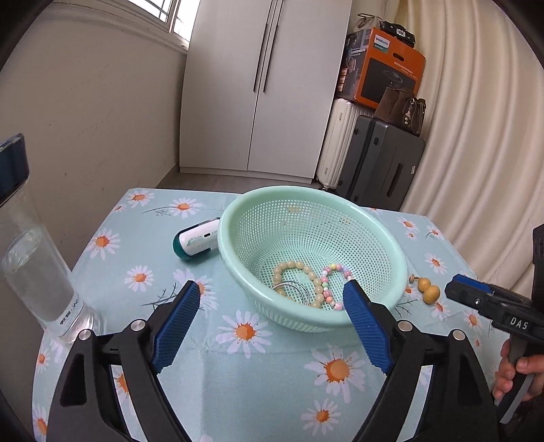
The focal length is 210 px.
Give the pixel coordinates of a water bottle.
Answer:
(37, 272)

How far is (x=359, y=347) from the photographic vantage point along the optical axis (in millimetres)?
194

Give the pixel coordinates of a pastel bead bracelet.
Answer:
[325,287]

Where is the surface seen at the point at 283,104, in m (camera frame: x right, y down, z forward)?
(0.065, -0.809, 1.200)

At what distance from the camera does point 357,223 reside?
28.3cm

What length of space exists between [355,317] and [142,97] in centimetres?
105.3

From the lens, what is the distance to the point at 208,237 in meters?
0.256

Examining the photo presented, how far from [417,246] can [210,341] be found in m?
0.432

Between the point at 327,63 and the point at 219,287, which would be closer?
the point at 219,287

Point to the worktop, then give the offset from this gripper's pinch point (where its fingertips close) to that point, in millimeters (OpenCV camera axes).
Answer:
[142,238], offset (-194, -20, 139)

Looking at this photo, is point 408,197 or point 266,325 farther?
point 408,197

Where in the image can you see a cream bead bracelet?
[299, 267]

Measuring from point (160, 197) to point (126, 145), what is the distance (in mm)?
565

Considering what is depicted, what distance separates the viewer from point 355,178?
44.84 inches

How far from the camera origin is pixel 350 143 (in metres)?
1.164

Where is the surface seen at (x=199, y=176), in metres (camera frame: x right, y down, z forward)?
(-0.526, -0.365, 1.400)

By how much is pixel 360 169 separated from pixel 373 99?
44.6cm

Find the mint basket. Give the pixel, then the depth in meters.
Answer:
(328, 313), 0.139 meters

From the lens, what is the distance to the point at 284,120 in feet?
4.163

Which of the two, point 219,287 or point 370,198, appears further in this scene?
point 370,198

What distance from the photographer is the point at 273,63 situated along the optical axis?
1.021 metres

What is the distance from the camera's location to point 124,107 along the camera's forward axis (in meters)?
0.561
